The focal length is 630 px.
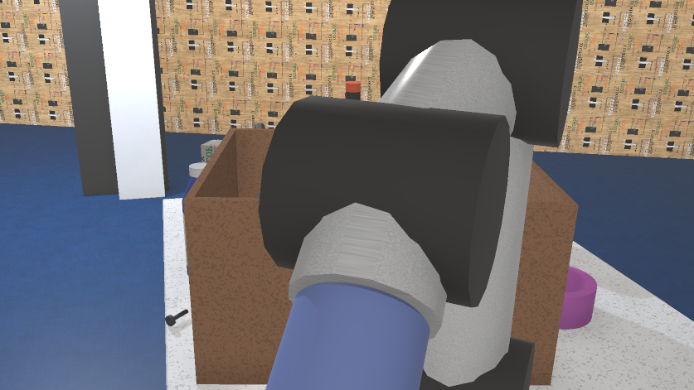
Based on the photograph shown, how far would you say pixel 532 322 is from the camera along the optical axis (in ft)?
2.260

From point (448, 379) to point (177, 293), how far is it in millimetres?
540

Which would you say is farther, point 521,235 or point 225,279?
point 225,279

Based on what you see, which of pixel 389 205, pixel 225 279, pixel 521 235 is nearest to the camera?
pixel 389 205

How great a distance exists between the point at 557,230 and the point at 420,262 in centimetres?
40.1

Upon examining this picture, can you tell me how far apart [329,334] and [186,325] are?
1.948ft

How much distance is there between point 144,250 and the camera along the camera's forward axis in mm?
2484

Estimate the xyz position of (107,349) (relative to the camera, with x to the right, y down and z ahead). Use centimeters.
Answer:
(-69.7, 44.9, 184.8)

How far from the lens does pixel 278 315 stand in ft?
2.232

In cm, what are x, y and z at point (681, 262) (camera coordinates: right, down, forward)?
(131.6, 26.8, 247.5)

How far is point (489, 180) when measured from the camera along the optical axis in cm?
31.0

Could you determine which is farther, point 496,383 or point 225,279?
point 225,279

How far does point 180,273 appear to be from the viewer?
0.960 m

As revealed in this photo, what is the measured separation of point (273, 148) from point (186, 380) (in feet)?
1.558

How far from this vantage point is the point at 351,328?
27.5 cm

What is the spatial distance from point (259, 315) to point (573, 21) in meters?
0.453

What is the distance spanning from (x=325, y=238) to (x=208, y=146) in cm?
73.2

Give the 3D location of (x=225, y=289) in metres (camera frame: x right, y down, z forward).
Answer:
(-0.129, 0.100, 0.668)

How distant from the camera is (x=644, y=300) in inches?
35.83

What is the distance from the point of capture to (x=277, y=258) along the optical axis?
347 mm

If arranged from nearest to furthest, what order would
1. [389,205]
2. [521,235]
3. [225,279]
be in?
[389,205], [521,235], [225,279]

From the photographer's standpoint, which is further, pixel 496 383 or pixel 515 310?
pixel 515 310

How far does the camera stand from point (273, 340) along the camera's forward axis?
27.19 inches
